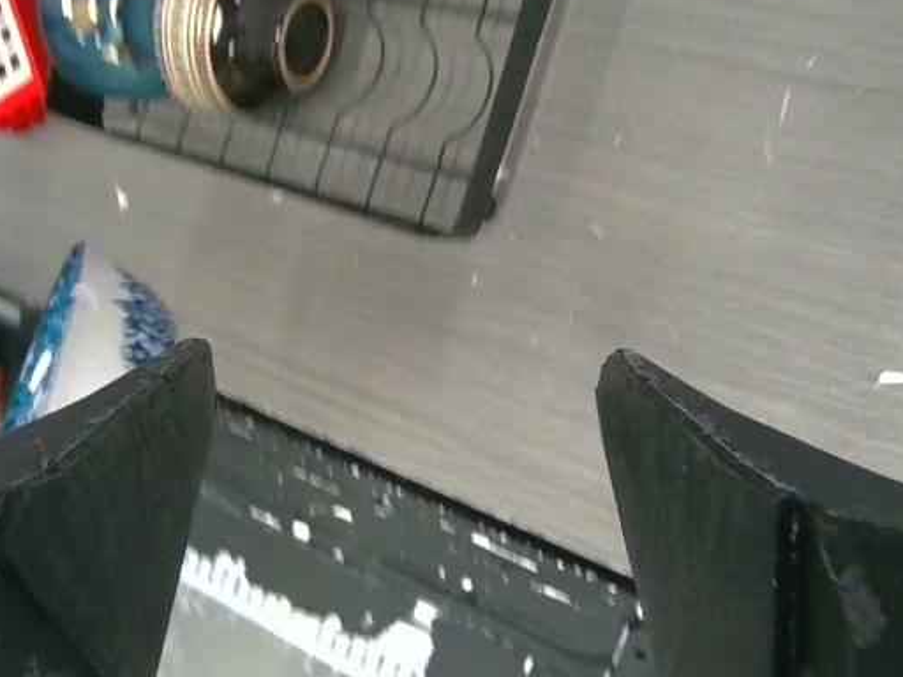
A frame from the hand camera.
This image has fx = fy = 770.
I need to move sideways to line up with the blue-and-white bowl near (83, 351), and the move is 116 millimeters to the left.
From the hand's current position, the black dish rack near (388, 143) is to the left.
